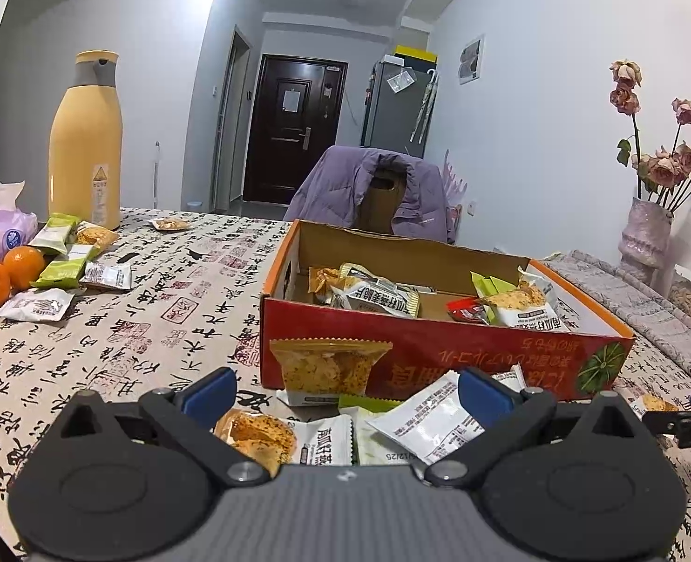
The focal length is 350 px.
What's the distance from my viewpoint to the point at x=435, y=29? Approximately 9.1ft
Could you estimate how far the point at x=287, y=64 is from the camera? Approximately 13.1ft
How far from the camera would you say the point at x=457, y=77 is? Approximately 7.3ft
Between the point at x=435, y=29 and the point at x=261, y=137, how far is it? Approximately 8.7ft
